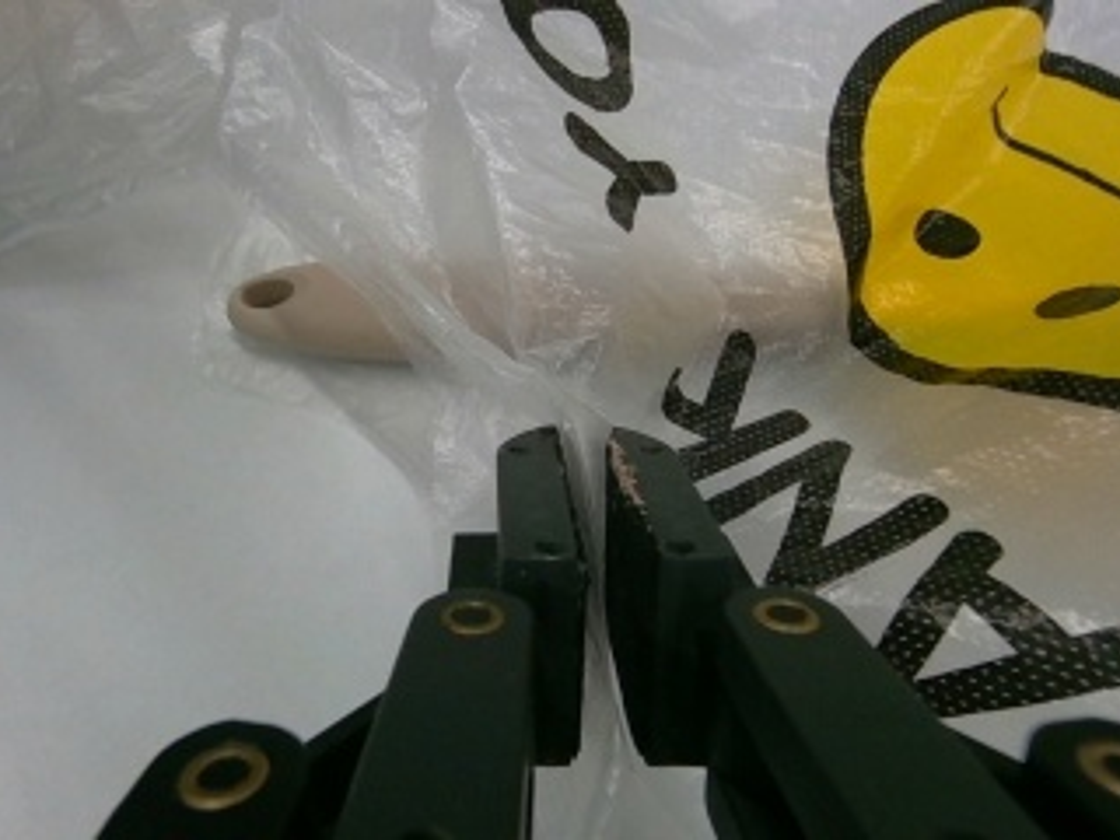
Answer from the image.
- width of the wooden handle? No need to be exact.
- 2 cm
- What's the z-distance of the wooden handle from the camera? No need to be exact.
- 16 cm
